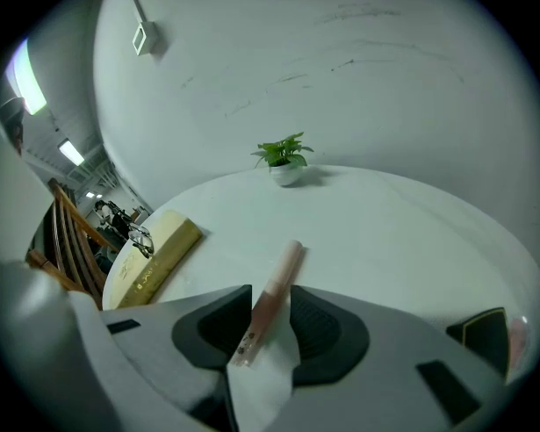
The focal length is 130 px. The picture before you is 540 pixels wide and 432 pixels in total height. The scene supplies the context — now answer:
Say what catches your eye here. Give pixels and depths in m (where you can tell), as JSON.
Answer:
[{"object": "white oval table", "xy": [408, 239]}, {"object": "slim pale-pink plastic lip-gloss tube", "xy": [284, 269], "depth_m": 0.123}, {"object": "white pot", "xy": [286, 176], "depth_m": 0.219}, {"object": "dark square compact case", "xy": [483, 334]}, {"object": "flat tan-gold box", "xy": [154, 260], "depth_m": 0.157}]

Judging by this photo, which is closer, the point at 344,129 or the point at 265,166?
the point at 344,129

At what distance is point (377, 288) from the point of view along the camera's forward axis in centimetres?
8.5

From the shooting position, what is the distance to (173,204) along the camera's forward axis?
46.9 centimetres

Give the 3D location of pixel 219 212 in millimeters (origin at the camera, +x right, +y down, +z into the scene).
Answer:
(-105, -7, 263)

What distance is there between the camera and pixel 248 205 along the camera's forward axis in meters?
0.242

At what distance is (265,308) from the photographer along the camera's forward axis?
0.343 feet

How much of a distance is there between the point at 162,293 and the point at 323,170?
1.164 feet

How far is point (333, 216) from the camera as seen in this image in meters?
0.157

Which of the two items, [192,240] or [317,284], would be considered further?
[192,240]

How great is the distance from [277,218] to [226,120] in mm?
292

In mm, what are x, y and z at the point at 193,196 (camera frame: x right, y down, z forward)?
(-263, -70, 417)

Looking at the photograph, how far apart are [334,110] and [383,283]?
25.7 cm

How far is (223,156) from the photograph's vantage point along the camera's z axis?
0.384 metres

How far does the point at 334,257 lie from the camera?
0.394ft

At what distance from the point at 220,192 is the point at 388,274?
1.192 feet

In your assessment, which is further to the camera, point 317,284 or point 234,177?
point 234,177

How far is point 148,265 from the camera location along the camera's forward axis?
0.490 ft
